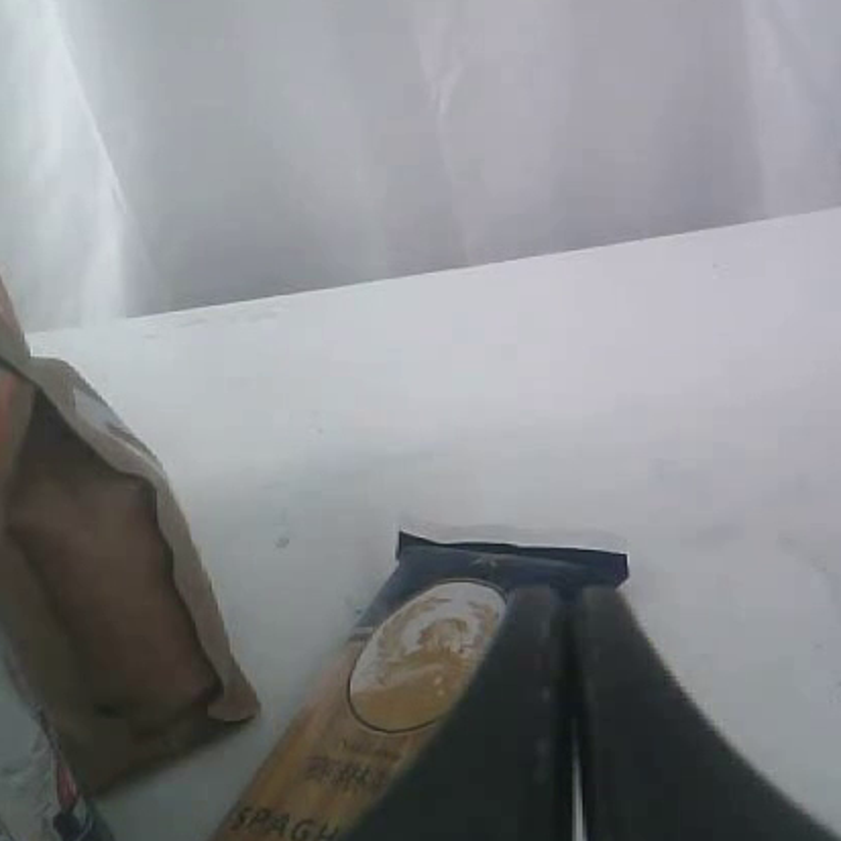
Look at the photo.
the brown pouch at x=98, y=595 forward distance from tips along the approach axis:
0.181 m.
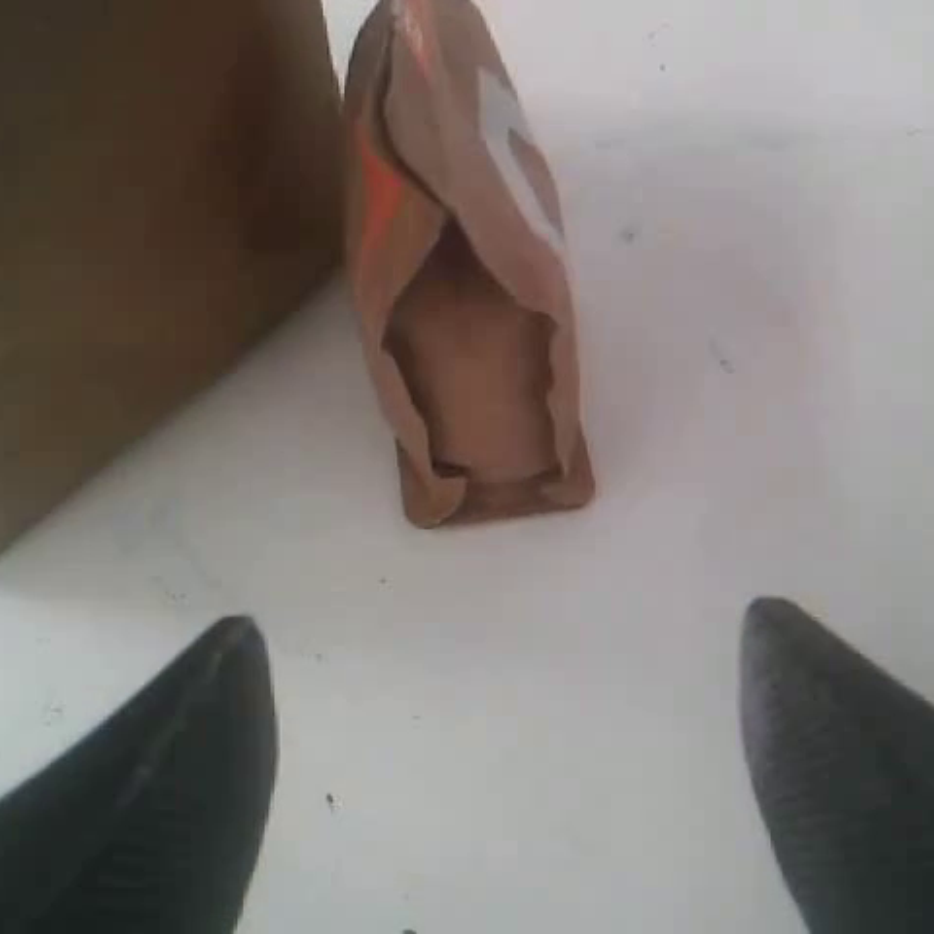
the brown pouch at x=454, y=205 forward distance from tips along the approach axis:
0.119 m.
